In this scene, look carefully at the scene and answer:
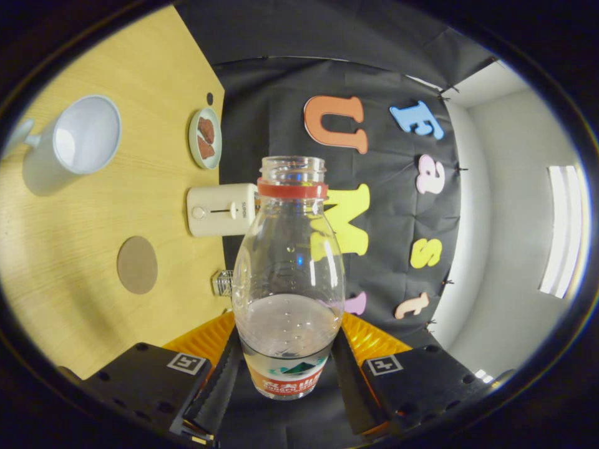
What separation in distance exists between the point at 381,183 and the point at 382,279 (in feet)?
1.88

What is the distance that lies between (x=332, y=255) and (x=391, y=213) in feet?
3.17

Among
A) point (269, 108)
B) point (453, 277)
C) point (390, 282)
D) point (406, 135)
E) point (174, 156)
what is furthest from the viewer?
point (453, 277)

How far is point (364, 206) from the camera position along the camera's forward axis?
0.90 meters

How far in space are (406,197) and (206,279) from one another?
99.3 cm

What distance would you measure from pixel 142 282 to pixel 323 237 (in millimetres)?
320

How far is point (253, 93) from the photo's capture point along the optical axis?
0.69 meters

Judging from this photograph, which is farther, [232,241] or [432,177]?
[432,177]

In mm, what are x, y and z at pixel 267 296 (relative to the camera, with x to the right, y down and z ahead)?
(-14, 38, 87)

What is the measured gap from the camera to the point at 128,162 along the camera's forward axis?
0.21 meters

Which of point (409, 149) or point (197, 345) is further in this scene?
point (409, 149)

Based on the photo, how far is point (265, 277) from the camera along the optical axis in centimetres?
8.8

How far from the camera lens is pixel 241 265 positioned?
94 mm

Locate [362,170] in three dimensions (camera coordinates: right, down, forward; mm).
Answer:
(288, -281, 867)

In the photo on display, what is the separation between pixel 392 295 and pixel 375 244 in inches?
16.34

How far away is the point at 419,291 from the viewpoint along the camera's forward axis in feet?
3.64

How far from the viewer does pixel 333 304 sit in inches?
3.60

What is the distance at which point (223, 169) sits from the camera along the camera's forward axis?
28.87 inches

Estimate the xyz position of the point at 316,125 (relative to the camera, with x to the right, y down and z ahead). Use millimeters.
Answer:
(79, -488, 777)

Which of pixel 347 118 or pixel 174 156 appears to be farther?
pixel 347 118

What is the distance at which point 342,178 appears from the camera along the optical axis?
847mm

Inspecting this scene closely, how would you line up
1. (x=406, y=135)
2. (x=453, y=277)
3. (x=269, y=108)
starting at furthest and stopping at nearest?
(x=453, y=277)
(x=406, y=135)
(x=269, y=108)
